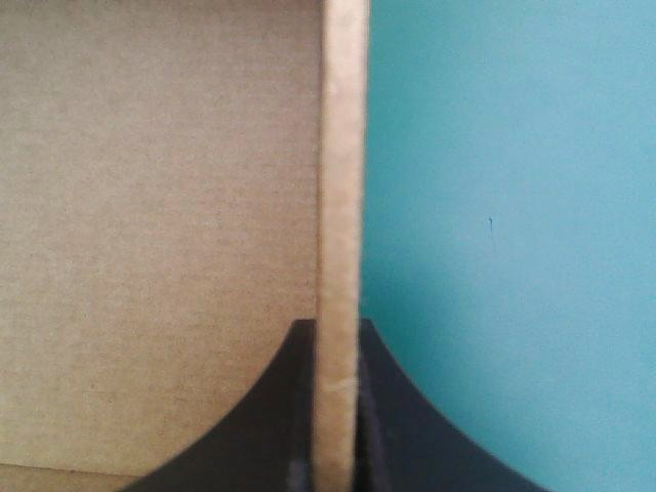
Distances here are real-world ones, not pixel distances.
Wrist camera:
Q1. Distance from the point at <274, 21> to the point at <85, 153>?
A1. 2.8 inches

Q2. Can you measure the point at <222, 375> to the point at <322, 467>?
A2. 3.5 inches

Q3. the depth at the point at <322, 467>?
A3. 3.0 inches

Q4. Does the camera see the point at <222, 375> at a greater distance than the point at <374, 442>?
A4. yes

